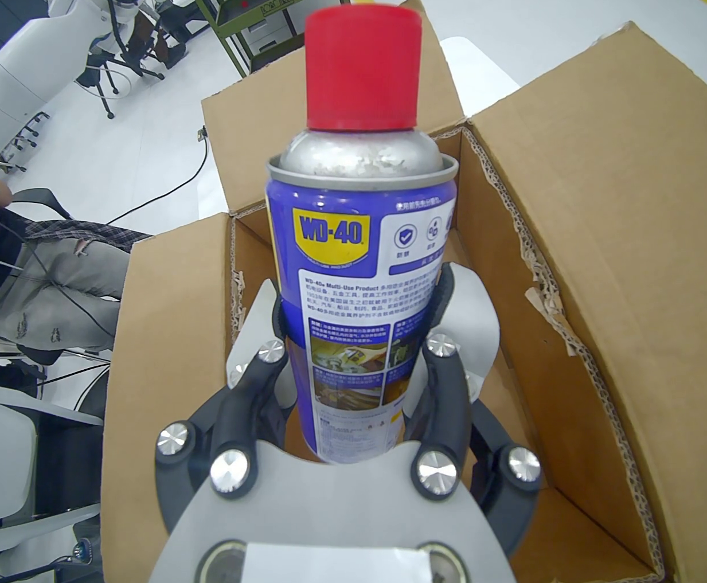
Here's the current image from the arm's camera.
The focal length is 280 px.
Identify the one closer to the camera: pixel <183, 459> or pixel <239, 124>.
Pixel <183, 459>

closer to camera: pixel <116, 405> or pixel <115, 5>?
Pixel <116, 405>

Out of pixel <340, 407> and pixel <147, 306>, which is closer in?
Pixel <340, 407>

